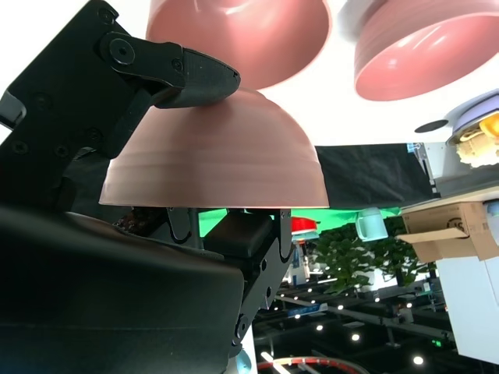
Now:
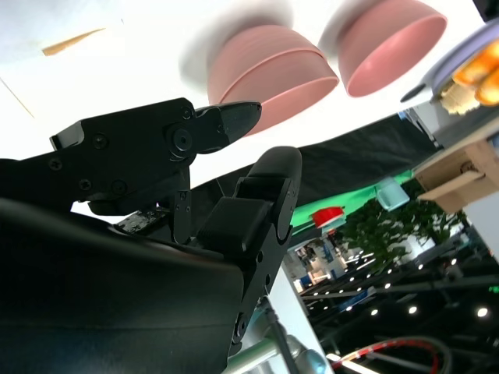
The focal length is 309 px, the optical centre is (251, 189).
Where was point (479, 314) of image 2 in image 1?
[415, 361]
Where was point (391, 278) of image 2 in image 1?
[346, 301]
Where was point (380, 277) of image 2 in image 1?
[336, 297]
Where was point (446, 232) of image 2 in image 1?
[412, 276]
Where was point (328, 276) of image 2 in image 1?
[289, 280]
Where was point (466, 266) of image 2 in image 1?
[419, 314]
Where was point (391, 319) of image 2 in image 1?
[332, 338]
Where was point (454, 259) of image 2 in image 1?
[410, 304]
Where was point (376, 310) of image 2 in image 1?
[322, 326]
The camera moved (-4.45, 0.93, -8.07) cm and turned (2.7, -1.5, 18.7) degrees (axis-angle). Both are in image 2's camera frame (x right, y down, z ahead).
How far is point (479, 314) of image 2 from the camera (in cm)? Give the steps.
Match in image 1: (415, 361)
Lens distortion: small
Without the rotation = (415, 361) rotated by (-2.7, 1.5, -18.7) degrees = (481, 317)
Shift in y = 317 - 314 = 3 px, too small to triangulate
Estimated depth: about 418.8 cm
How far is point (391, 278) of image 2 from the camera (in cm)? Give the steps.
Match in image 1: (346, 301)
Lens distortion: small
Without the rotation = (346, 301) rotated by (-2.7, 1.5, -18.7) degrees = (391, 280)
Shift in y = 280 - 278 = 2 px, too small to triangulate
Estimated depth: about 554.2 cm
